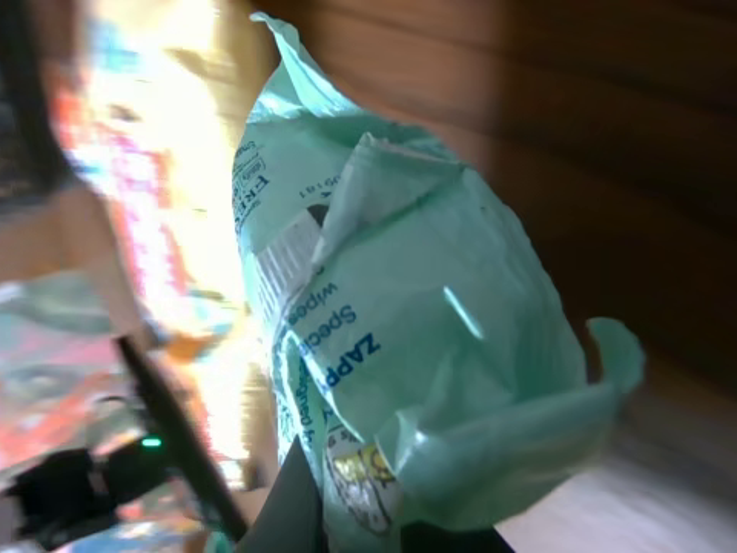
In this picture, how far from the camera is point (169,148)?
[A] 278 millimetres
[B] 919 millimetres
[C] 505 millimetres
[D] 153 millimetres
D
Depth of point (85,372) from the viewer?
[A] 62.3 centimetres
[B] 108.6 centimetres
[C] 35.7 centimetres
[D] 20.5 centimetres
B
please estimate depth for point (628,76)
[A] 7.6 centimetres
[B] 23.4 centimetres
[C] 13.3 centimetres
A
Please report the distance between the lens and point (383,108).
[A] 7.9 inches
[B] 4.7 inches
B
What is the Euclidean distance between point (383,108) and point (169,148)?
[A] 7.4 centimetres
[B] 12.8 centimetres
A
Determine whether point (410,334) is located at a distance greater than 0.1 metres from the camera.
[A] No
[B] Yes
A
